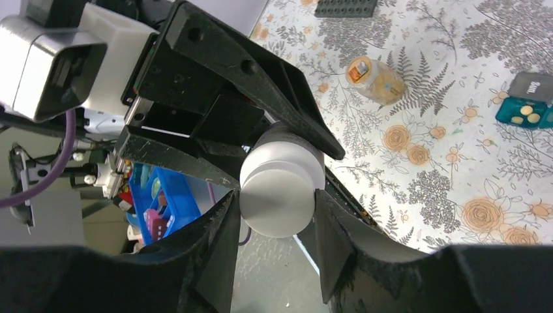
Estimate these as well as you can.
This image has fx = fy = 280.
the white bottle lateral position vs fingertips: 0.003 m right
the white bottle approach depth from fingertips: 0.006 m
